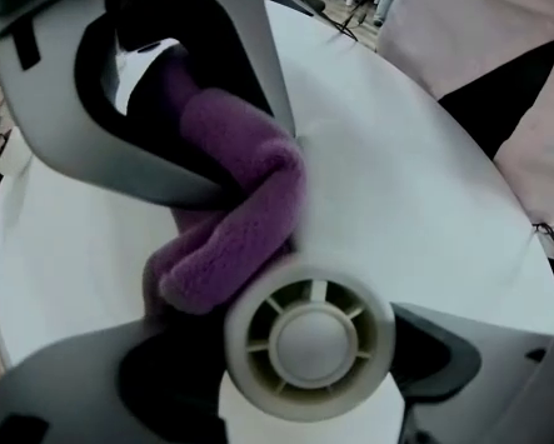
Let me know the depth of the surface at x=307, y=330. 6.8 cm
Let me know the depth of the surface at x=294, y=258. 7.5 cm
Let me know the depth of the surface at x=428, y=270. 11.8 cm
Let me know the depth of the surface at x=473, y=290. 11.0 cm
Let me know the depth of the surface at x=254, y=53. 6.1 cm
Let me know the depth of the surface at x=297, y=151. 6.3 cm
